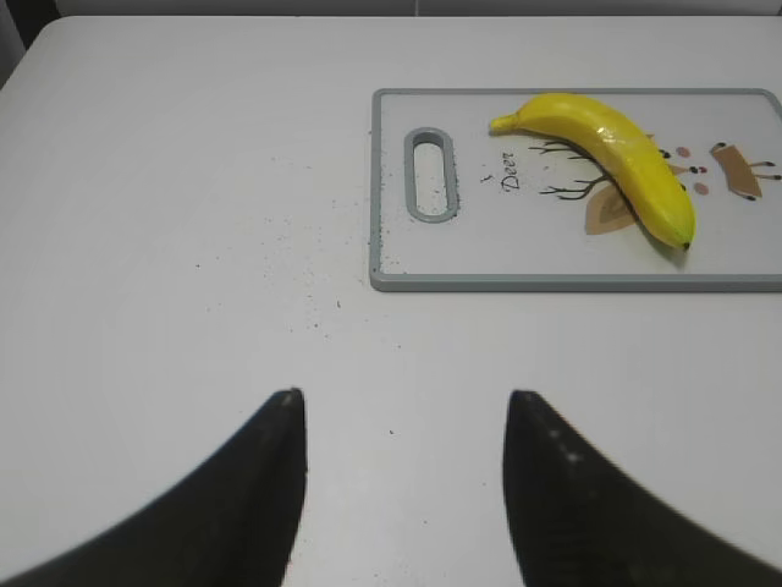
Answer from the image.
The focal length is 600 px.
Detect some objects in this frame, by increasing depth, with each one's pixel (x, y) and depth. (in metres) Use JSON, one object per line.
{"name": "yellow banana", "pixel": [634, 162], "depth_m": 0.440}
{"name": "gray cutting board", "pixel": [522, 221], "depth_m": 0.446}

